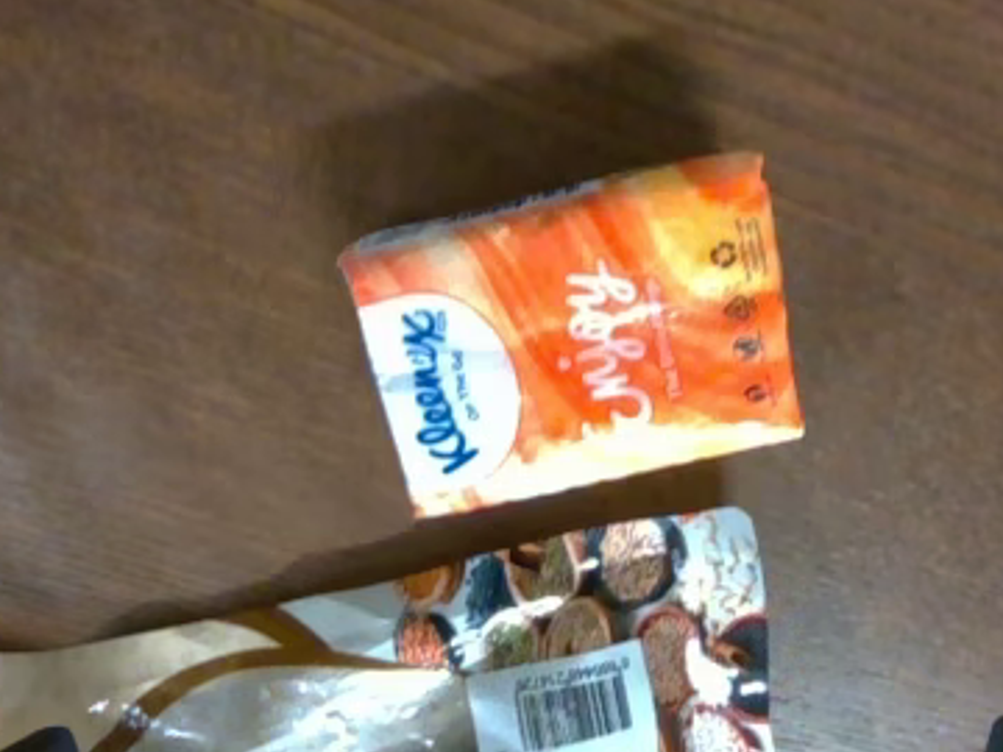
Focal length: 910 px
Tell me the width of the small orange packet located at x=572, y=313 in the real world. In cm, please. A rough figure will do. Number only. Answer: 5
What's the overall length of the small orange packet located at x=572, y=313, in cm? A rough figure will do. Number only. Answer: 7
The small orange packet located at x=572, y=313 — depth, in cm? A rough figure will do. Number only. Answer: 16
